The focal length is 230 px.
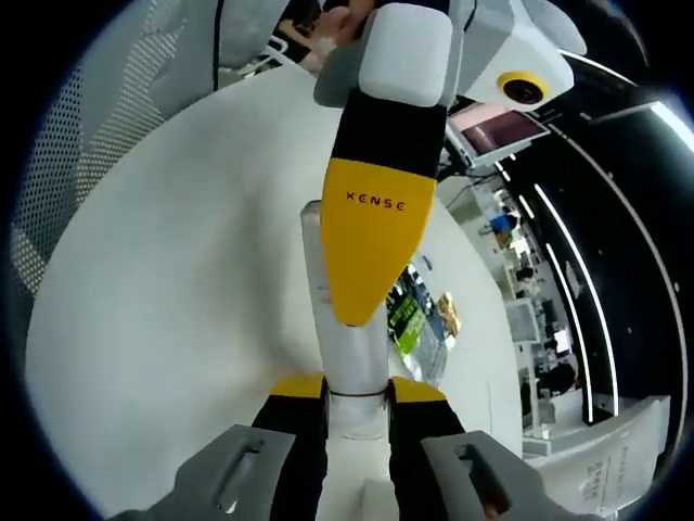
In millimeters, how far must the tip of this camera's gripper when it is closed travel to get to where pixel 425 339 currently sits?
110

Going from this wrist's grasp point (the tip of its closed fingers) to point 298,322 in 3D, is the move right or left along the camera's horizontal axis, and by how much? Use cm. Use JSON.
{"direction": "left", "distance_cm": 4.8}

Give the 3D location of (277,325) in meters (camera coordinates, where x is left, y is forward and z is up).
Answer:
(0.046, 0.117, -0.029)

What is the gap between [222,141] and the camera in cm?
12.6

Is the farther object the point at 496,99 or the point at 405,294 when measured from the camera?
the point at 405,294

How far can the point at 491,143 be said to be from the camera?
460 millimetres

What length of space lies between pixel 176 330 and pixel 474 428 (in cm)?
37.6

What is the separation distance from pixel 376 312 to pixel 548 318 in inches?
212.93

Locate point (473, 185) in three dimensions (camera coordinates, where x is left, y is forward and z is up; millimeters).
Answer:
(-1815, 3220, 1397)

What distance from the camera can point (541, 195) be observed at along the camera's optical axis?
378.6 cm

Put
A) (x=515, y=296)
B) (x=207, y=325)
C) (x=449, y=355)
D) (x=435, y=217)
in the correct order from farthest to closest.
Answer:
(x=515, y=296)
(x=435, y=217)
(x=449, y=355)
(x=207, y=325)

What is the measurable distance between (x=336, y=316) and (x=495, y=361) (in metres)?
0.55

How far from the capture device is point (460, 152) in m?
0.47

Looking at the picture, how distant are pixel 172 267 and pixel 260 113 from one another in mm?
174

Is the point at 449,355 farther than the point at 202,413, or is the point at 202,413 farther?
the point at 449,355

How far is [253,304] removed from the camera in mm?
111

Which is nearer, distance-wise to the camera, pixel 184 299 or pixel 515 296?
pixel 184 299

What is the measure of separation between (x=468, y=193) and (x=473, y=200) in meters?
0.13

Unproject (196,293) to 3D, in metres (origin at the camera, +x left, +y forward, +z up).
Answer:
(0.078, 0.089, -0.011)

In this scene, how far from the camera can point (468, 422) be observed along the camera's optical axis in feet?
0.81

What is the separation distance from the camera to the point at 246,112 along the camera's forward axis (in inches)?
6.08

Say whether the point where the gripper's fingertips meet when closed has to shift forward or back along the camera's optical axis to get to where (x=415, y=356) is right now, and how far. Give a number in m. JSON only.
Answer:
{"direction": "forward", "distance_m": 0.071}

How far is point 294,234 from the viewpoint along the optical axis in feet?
0.50

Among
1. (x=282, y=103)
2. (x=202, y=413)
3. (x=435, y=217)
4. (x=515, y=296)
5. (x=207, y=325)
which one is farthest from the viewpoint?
(x=515, y=296)

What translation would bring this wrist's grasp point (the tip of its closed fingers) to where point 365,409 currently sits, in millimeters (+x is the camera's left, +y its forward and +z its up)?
(9, -35, -9)

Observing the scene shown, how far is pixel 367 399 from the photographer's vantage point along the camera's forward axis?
91 millimetres

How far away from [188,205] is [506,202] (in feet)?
18.68
